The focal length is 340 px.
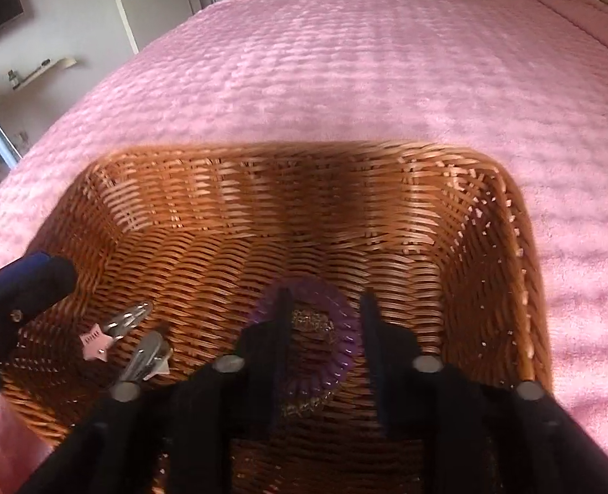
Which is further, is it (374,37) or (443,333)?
(374,37)

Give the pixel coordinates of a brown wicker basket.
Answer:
(307, 169)

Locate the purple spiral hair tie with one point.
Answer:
(335,359)

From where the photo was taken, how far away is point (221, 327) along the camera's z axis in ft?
0.590

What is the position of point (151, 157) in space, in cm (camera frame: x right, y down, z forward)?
(-10.8, -6.0, 21.7)

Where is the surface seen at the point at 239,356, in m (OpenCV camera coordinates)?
(-0.018, 0.031, 0.092)

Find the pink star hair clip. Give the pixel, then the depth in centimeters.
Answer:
(108, 337), 17.2 centimeters

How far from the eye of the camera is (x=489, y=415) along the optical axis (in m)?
0.071

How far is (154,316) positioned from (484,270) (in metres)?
0.182

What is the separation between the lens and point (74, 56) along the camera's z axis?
1.342m

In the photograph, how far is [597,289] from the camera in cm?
15.5

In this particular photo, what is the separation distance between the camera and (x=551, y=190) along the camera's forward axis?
0.685 ft

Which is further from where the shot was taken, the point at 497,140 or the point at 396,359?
the point at 497,140

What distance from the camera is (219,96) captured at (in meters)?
0.379

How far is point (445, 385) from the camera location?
0.242 ft

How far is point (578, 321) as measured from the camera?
14.8 centimetres

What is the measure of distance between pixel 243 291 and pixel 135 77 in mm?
554

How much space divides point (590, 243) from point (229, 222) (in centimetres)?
25.3

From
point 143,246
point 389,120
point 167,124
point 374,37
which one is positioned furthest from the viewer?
point 374,37

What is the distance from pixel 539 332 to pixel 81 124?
61.7 cm
